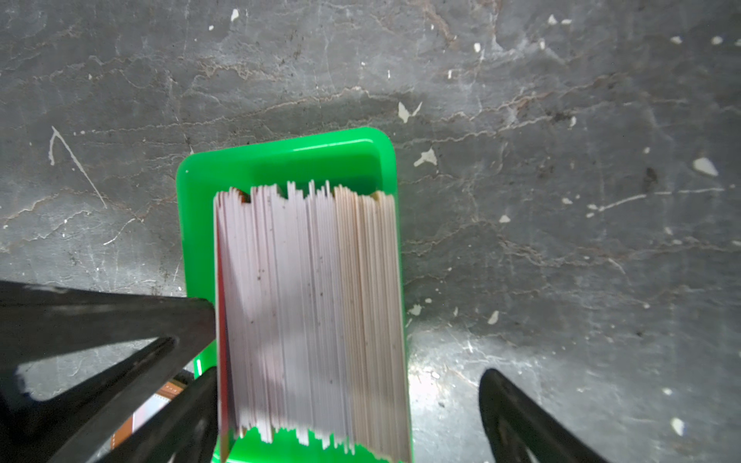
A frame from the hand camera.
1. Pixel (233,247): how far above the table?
5.2 centimeters
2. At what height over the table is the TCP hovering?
4.8 centimeters
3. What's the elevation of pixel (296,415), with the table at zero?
5.3 centimeters
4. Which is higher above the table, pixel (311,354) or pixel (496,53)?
Pixel (311,354)
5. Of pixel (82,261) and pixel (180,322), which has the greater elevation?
Pixel (180,322)
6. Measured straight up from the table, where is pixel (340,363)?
5.3 centimeters
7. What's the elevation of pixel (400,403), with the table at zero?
5.3 centimeters
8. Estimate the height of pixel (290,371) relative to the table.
5.3 centimeters
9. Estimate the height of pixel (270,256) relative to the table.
5.2 centimeters
